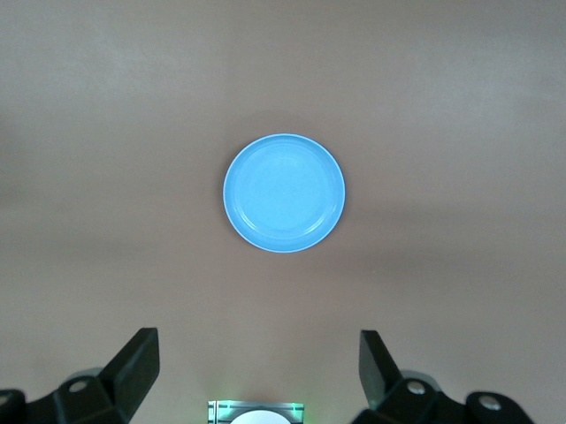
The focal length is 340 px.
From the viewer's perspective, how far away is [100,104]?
0.535m

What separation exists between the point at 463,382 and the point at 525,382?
0.422 feet

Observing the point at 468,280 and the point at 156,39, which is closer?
the point at 156,39

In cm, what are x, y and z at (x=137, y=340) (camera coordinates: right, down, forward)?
(-5.9, 5.0, 13.5)

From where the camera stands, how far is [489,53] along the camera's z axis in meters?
0.536

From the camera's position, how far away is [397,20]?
1.704 feet

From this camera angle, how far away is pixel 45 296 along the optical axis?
61.3 cm

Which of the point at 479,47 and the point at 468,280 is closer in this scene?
the point at 479,47

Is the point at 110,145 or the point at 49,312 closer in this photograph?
the point at 110,145

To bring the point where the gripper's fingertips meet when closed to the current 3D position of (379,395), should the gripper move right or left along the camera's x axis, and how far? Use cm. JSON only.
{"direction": "right", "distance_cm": 4.3}

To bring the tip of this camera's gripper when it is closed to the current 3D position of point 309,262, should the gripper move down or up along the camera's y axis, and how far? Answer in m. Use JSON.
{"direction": "down", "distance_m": 0.029}

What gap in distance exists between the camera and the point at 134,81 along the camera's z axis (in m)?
0.528

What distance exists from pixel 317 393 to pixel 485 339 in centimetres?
34.7

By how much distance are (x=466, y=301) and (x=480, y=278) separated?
5.1 centimetres

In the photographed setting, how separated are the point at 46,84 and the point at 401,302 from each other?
0.701 m

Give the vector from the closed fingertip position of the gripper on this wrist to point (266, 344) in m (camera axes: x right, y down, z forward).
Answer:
(-0.025, 0.192, 0.488)

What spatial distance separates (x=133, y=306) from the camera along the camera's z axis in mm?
623

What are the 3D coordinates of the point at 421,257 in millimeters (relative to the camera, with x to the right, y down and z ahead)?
(246, 80, 617)

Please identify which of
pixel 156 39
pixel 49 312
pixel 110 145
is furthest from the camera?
pixel 49 312

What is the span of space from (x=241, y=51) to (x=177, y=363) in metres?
0.573

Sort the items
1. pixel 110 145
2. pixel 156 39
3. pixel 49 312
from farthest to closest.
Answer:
pixel 49 312 > pixel 110 145 > pixel 156 39

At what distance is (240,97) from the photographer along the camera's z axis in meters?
0.540

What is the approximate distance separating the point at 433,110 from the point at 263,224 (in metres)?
0.337

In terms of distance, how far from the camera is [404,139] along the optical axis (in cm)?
56.5

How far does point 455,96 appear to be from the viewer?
55.1cm

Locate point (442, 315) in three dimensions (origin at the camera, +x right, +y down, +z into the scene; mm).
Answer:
(299, 195, 647)

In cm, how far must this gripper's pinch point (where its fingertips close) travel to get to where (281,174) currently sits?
42.6
